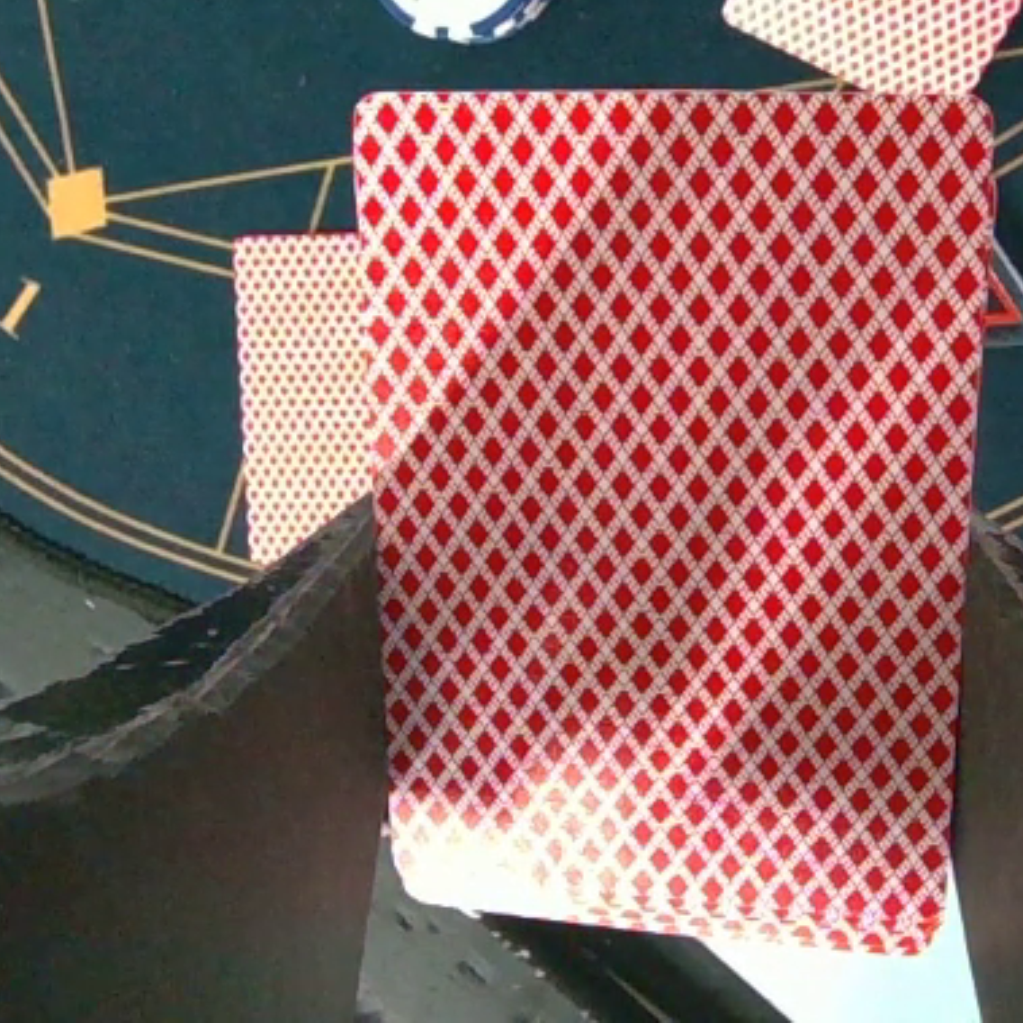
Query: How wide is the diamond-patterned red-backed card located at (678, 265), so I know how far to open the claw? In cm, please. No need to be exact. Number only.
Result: 6
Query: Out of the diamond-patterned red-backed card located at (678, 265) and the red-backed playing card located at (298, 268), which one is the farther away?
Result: red-backed playing card
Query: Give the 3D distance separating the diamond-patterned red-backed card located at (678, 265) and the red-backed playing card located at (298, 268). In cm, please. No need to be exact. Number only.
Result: 22
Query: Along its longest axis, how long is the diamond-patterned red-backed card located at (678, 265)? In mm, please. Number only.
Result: 92
